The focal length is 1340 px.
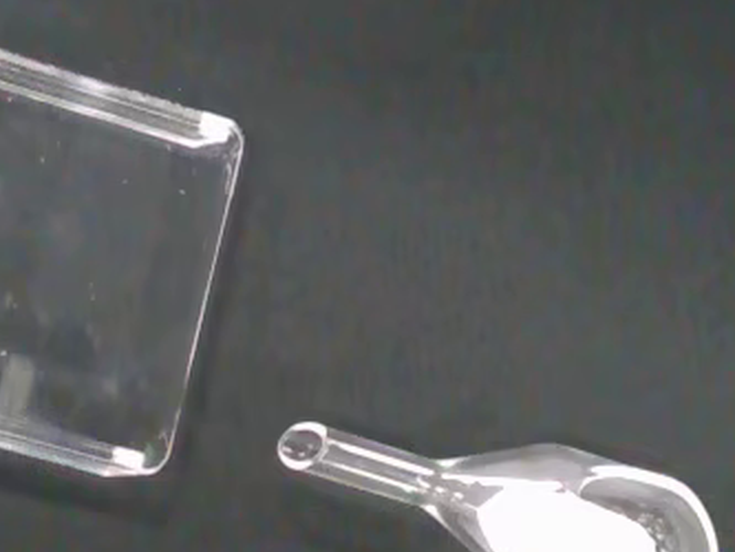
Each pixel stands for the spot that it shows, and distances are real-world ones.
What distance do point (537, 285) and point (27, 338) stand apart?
0.13 metres

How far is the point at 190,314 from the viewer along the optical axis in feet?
1.05

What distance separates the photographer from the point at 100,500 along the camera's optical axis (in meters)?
0.30

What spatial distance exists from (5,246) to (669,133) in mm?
188

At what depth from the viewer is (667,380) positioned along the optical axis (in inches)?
14.03

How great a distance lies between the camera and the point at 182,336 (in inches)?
12.54

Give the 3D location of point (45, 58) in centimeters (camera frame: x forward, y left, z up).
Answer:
(33.9, 8.2, 5.5)

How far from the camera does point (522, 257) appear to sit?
35.8 cm

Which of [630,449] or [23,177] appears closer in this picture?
[23,177]

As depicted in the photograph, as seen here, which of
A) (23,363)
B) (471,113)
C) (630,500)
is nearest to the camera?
(23,363)

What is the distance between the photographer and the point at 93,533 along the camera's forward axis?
29.5 centimetres

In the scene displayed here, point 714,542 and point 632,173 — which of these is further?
point 632,173

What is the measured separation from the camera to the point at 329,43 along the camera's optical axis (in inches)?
14.46

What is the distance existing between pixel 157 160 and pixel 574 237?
0.11 m

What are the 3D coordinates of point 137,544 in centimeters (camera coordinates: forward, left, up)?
(29.7, 5.1, -6.0)

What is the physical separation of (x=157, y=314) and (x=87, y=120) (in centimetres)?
5.4

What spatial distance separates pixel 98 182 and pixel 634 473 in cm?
14.6

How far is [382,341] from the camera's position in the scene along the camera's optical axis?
13.23 inches

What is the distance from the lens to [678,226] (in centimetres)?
37.7

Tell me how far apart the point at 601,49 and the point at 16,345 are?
18.9cm

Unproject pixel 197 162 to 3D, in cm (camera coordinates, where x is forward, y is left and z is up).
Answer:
(33.9, 4.3, 2.9)

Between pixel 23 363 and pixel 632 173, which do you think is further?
pixel 632 173

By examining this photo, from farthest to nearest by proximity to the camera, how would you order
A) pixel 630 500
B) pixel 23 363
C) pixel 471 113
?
pixel 471 113 > pixel 630 500 > pixel 23 363
